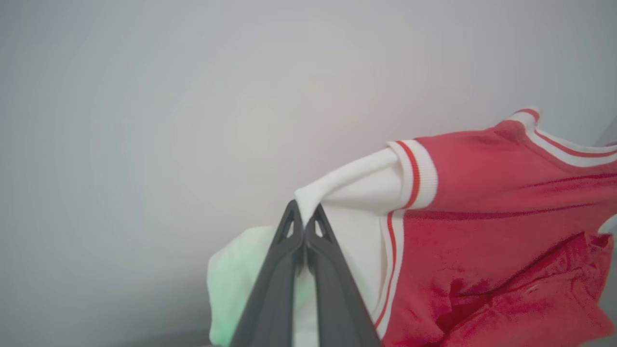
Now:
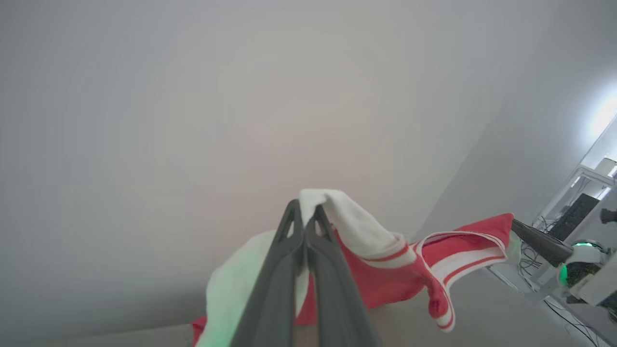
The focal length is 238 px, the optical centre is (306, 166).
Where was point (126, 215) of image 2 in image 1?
[219, 244]
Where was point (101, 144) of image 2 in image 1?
[187, 176]
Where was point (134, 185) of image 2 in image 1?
[223, 215]
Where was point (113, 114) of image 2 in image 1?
[194, 144]
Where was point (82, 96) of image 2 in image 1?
[162, 129]
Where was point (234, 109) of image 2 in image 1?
[322, 118]
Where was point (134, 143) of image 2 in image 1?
[218, 172]
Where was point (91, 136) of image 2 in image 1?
[177, 169]
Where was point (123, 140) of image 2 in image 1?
[207, 171]
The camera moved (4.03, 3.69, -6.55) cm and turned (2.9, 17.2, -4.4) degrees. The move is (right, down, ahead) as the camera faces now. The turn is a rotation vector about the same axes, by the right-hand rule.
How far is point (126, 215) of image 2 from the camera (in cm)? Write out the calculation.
Match in image 1: (219, 244)
Lens distortion: small
Corrected for the turn = (219, 244) rotated by (-2.9, -17.2, 4.4) degrees = (114, 262)
Disparity in y = 262 − 215 = 47 px
Pixels from centre = 262 − 166 = 96 px
Depth = (focal length × move down − pixels from centre × move ahead) ÷ disparity = (238 × 3.69 − 96 × (-6.55)) ÷ 47 = (878.22 − (-628.8)) ÷ 47 = 1507.02 ÷ 47 = 32.1 cm
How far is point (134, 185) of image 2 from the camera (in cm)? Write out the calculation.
Match in image 1: (223, 215)
Lens distortion: small
Corrected for the turn = (223, 215) rotated by (-2.9, -17.2, 4.4) degrees = (124, 227)
Disparity in y = 227 − 185 = 42 px
Pixels from centre = 227 − 166 = 61 px
Depth = (focal length × move down − pixels from centre × move ahead) ÷ disparity = (238 × 3.69 − 61 × (-6.55)) ÷ 42 = (878.22 − (-399.55)) ÷ 42 = 1277.77 ÷ 42 = 30.4 cm
